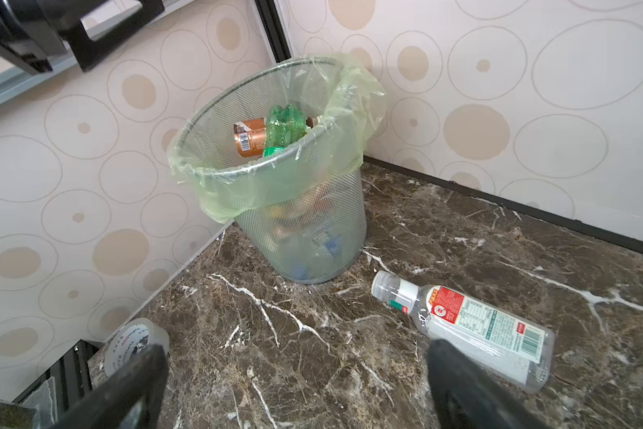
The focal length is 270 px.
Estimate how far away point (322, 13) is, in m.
0.54
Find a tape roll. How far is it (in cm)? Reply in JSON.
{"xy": [140, 333], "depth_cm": 50.8}
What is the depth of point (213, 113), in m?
0.46
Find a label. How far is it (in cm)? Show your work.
Pixel: (494, 325)
Opposite edges: (480, 337), (494, 307)
Apparent size = √((494 - 480)² + (337 - 307)²) = 33 px
Physical size ≈ 3.9 cm
Depth = focal length · physical size / apparent size = 270 · 3.9 / 33 = 31.9 cm
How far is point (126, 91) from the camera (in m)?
0.50
